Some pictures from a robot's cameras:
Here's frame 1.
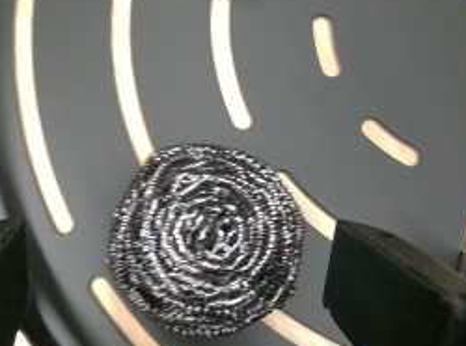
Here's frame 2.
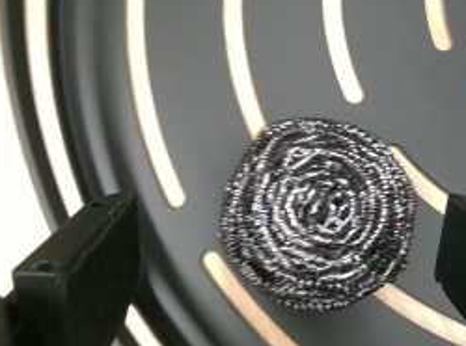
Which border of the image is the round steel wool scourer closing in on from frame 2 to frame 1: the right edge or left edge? Left edge
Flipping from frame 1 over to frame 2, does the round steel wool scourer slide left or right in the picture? Right
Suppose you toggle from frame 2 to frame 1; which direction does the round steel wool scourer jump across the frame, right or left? Left
